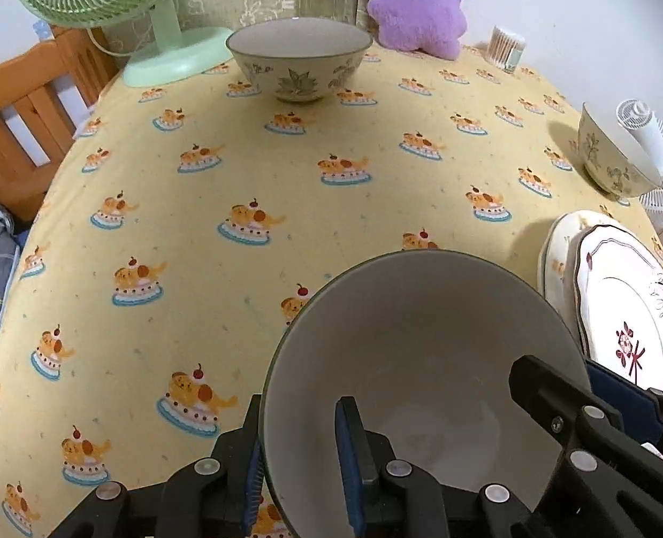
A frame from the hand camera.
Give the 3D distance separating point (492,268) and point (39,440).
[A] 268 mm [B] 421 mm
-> A
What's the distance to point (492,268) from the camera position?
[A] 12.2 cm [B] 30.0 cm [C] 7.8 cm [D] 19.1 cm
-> A
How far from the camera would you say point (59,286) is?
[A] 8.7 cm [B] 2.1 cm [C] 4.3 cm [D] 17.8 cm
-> D
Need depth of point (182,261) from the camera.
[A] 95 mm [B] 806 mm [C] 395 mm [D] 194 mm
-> D
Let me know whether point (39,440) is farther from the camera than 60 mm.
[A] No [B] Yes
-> B
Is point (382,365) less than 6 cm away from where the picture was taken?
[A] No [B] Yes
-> A
